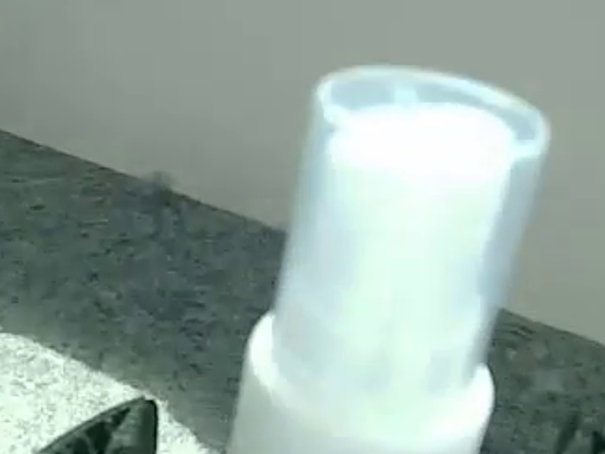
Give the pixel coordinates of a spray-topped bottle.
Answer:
(380, 352)

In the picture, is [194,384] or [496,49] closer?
[194,384]

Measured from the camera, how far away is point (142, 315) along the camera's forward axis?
10.48 inches

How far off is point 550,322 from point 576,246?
0.101ft

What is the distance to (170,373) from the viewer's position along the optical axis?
9.71 inches

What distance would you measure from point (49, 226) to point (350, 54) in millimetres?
123

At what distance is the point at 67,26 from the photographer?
0.322m

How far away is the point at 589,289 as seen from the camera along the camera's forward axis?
0.288m

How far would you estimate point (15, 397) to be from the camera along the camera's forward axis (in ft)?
0.747

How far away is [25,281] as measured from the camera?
0.888ft

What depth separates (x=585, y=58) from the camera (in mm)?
257

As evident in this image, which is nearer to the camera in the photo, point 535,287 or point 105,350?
point 105,350

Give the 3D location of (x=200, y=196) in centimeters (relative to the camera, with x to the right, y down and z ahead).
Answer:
(-4.1, -1.2, 33.0)

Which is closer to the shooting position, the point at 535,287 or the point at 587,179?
the point at 587,179

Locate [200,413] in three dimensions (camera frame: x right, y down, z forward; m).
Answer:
(-0.029, 0.053, 0.234)

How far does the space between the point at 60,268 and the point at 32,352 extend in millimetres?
42

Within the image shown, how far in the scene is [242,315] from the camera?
27.5 cm

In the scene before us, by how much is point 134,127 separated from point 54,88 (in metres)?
0.039
